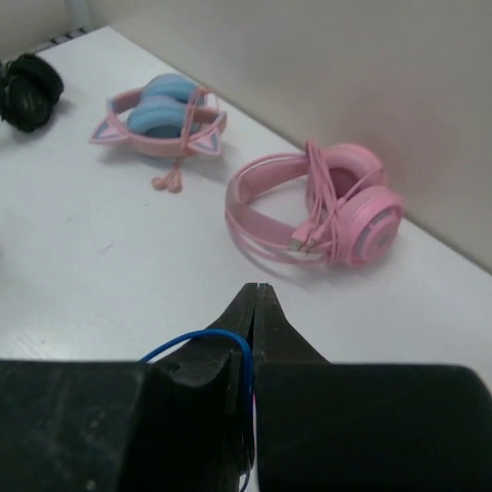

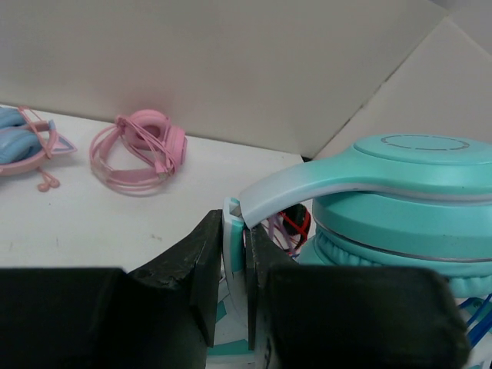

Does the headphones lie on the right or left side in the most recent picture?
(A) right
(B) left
B
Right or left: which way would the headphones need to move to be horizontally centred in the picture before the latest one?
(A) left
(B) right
A
